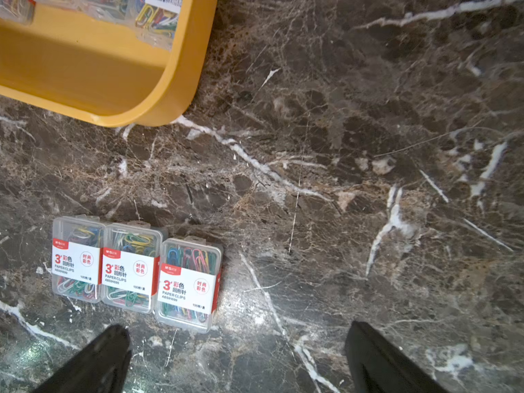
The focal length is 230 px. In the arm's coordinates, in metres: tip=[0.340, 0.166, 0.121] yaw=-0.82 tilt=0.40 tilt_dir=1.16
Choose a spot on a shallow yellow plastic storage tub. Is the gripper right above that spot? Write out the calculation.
Shallow yellow plastic storage tub: pixel (71, 63)
Spot straight below the gripper: (260, 253)
Error right in the image: about -0.174 m
Error up in the image: about 0.157 m
Image right, in the arm's axes = (cos(yaw), sin(yaw)) = (cos(-0.82), sin(-0.82)) = (0.682, -0.731)
Image up, in the arm's axes = (-sin(yaw), cos(yaw)) = (0.731, 0.682)
Move = error right * image right + error up * image up = -0.174 * (0.682, -0.731) + 0.157 * (0.731, 0.682) = (-0.004, 0.234) m
Target = tip + move = (0.340, 0.166) + (-0.004, 0.234) = (0.336, 0.400) m
Length of the move = sqrt((-0.004)^2 + 0.234^2) = 0.234 m
Lined up (within 0.02 m)? 0.234 >= 0.02, so no
